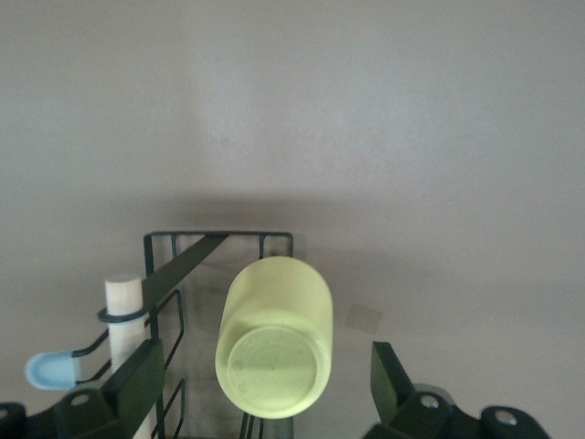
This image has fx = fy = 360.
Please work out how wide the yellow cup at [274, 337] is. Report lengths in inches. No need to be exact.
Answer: Approximately 2 in
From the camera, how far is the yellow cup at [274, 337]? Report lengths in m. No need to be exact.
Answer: Approximately 0.16 m
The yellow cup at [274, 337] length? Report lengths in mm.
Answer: Approximately 96 mm
